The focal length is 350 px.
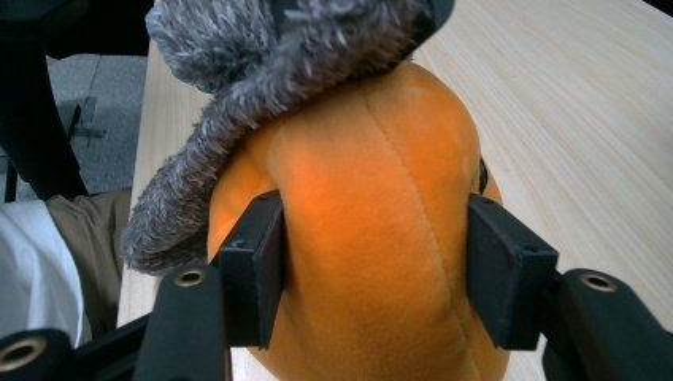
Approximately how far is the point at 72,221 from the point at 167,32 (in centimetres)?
28.5

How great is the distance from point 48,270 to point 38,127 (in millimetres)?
214

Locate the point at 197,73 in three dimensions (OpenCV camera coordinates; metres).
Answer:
(-0.038, -0.032, 0.093)

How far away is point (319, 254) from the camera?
75 millimetres

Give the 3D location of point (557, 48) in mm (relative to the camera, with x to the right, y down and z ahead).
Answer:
(235, -151, 364)

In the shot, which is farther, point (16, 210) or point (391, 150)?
point (16, 210)

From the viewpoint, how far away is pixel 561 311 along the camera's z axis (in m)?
0.061

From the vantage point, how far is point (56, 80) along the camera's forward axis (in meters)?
1.358

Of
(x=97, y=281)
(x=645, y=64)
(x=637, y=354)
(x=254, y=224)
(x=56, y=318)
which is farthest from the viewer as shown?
(x=645, y=64)

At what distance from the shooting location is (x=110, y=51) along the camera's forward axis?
48.12 inches

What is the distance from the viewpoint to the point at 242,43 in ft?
0.279

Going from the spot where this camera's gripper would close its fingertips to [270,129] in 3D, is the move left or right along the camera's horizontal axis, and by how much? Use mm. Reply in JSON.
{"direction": "left", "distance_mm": 25}

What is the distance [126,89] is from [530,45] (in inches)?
56.48

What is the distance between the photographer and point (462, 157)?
0.083m

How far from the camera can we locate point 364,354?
0.076 m

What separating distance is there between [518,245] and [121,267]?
1.053 ft

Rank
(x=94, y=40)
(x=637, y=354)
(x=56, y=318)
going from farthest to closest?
(x=94, y=40)
(x=56, y=318)
(x=637, y=354)

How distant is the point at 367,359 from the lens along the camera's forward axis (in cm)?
7.6

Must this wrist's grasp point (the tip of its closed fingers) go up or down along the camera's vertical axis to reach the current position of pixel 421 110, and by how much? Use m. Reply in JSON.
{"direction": "up", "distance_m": 0.025}

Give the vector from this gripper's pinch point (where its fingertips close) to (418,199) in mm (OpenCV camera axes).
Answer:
(9, -5, -36)

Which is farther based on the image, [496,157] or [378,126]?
[496,157]

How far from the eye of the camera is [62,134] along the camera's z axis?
0.414m

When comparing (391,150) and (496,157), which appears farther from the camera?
(496,157)

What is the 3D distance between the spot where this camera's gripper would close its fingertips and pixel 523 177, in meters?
0.188

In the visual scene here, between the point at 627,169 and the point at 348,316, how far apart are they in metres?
0.286

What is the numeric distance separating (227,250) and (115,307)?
0.287m

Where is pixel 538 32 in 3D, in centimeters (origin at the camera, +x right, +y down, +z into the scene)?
(22.7, -17.7, 38.3)
